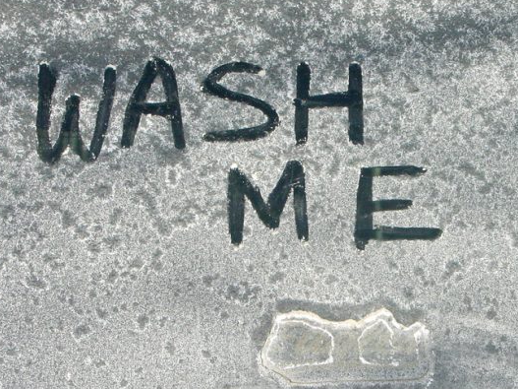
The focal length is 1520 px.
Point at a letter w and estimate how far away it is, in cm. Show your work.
Position in the image: (72, 118)
Opposite edges: (47, 162), (107, 66)
Apparent size = sqrt((107 - 47)^2 + (162 - 66)^2) = 113 px
Physical size: about 10.0 cm
Distance = focal length * physical size / apparent size = 1520 * 10.0 / 113 = 134.5 cm
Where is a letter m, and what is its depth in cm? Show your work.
Position in the image: (271, 202)
Opposite edges: (228, 207), (304, 195)
Apparent size = sqrt((304 - 228)^2 + (207 - 195)^2) = 77 px
Physical size: about 6.6 cm
Distance = focal length * physical size / apparent size = 1520 * 6.6 / 77 = 130.3 cm
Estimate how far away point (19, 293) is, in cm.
128.2
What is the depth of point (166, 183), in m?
1.314
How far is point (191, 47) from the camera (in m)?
1.359
